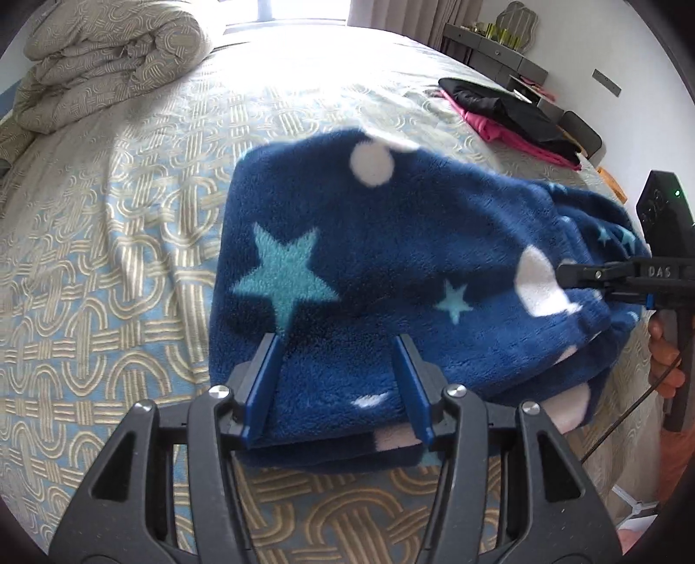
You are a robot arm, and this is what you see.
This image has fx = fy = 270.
Input: Which is the more distant of the folded blue pants near <391, 260> and the patterned bedspread near <109, 260>? Answer in JSON.
Output: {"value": "patterned bedspread"}
Input: Let me know the depth of the spot at pixel <395, 167>. I need it in cm. Answer in JSON.
Output: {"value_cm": 15.3}
Input: Figure out whether the spot at pixel <323, 203> or the spot at pixel <302, 336> is nearer the camera. Answer in JSON.
Output: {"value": "spot at pixel <302, 336>"}
Input: Work out how far the spot at pixel <198, 208> is from the camera's viewpoint. I need it in cm. Answer in JSON.
Output: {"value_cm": 21.9}
